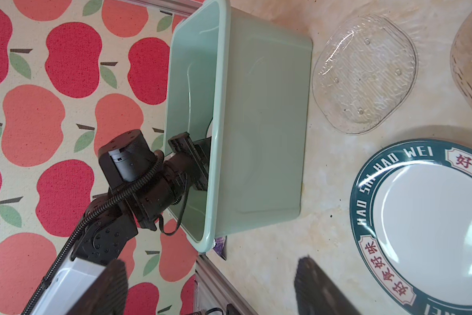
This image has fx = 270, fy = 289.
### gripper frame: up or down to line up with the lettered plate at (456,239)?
down

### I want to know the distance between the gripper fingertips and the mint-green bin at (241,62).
approximately 12.7 inches

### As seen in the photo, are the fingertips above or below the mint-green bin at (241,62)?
below

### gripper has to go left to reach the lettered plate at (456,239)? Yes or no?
no

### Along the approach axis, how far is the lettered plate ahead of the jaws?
approximately 5.1 inches

